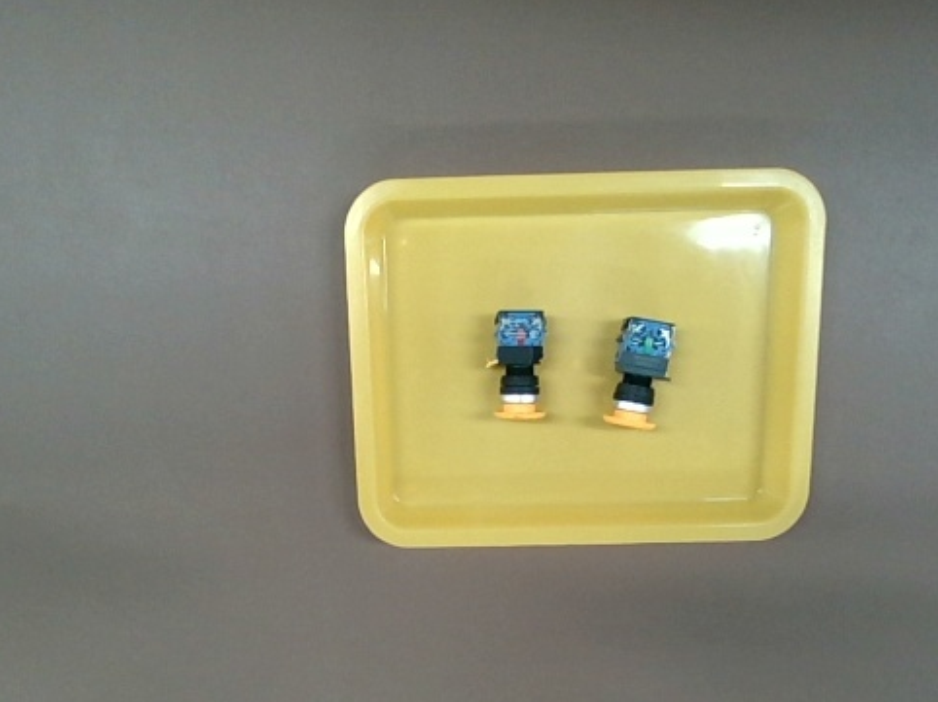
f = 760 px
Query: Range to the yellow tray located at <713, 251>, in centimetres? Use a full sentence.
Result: In camera coordinates, the yellow tray located at <713, 251> has a depth of 54.4 cm.
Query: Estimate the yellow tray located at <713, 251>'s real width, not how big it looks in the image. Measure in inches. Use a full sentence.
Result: Measured across, the yellow tray located at <713, 251> comes to 12.9 in.
